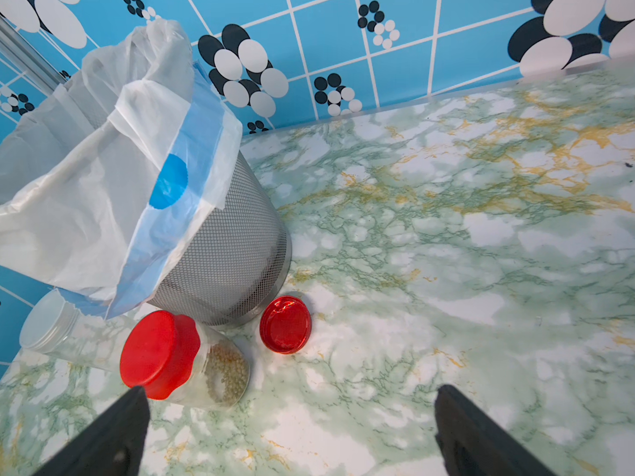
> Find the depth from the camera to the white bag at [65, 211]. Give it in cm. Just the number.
19.2
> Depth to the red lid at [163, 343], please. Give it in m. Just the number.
0.263
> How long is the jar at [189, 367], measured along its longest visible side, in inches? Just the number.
5.3
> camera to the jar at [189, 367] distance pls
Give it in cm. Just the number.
26.7
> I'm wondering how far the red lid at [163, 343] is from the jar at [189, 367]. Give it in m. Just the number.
0.031
